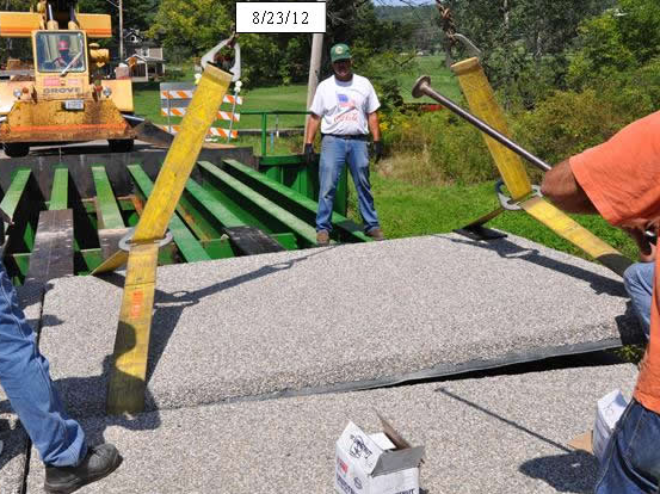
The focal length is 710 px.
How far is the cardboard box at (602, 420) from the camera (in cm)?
261.7
